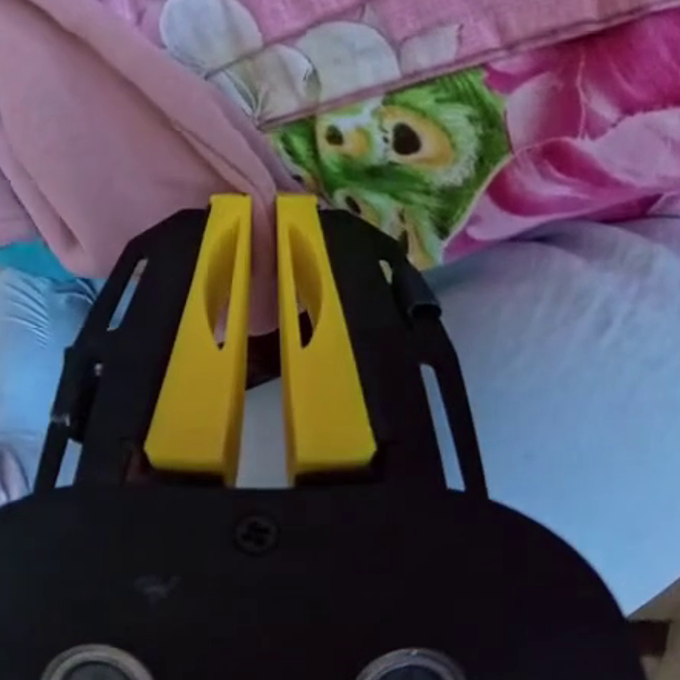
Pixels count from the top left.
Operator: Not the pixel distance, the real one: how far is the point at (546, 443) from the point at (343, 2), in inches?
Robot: about 5.4 in
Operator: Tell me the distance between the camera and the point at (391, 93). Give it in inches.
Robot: about 4.6 in
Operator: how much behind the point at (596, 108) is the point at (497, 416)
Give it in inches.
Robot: about 1.6 in
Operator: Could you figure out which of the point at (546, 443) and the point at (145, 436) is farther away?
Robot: the point at (546, 443)
